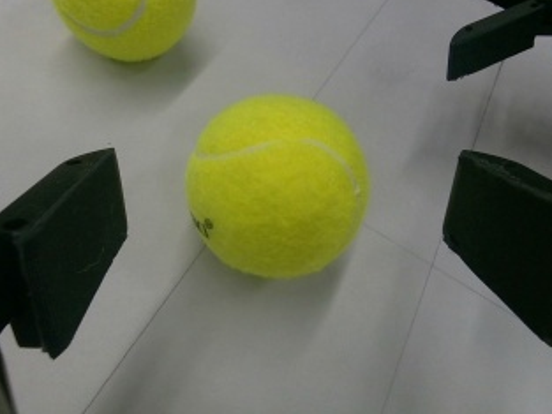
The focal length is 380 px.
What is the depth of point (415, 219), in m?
0.192
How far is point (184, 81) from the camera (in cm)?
20.3
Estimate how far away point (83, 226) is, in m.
0.081
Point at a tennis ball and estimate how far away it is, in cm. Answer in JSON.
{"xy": [277, 182], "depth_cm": 11.2}
